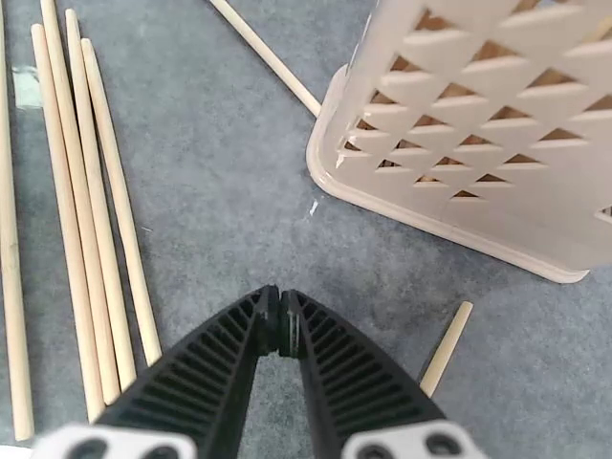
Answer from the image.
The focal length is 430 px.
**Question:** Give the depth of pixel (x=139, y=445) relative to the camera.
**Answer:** 70 millimeters

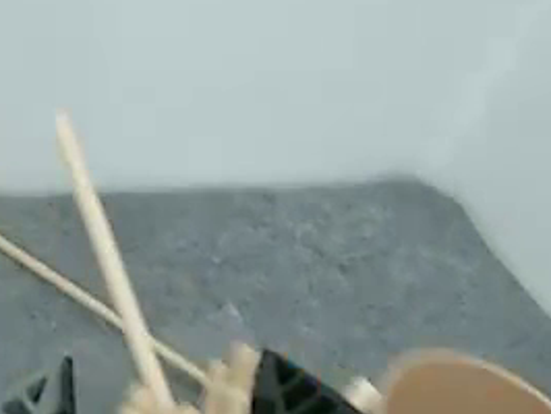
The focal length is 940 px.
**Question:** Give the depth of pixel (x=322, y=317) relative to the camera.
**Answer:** 477 millimeters

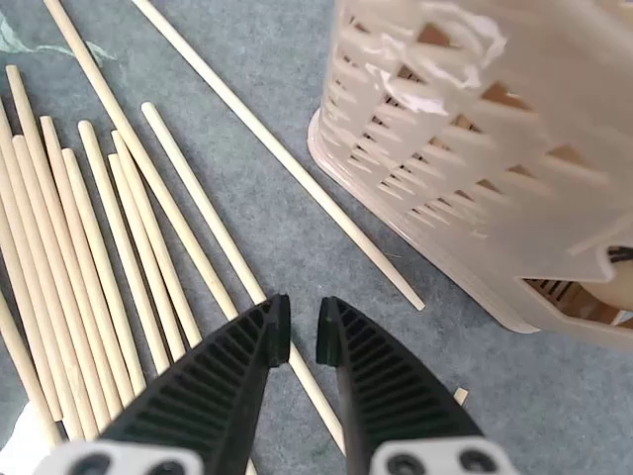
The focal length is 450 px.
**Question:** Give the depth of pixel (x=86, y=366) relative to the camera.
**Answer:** 192 millimeters

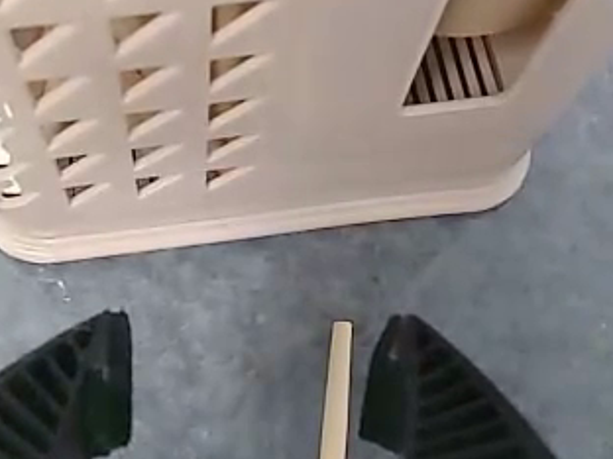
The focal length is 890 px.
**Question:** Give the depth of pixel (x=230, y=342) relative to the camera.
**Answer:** 221 millimeters

